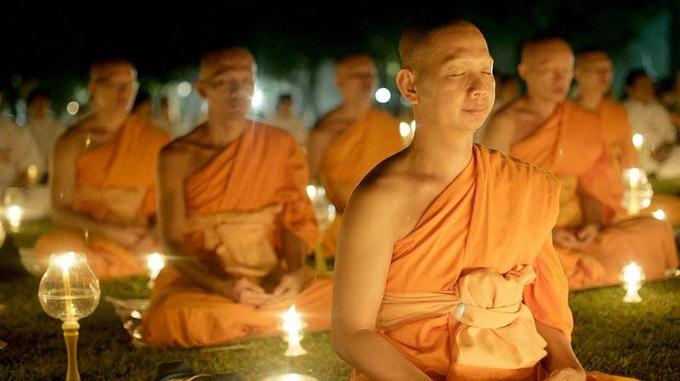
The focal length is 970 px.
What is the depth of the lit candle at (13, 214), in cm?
1111.7
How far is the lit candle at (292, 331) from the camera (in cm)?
576.2
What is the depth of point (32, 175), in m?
13.289
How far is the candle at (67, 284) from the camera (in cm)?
460.9
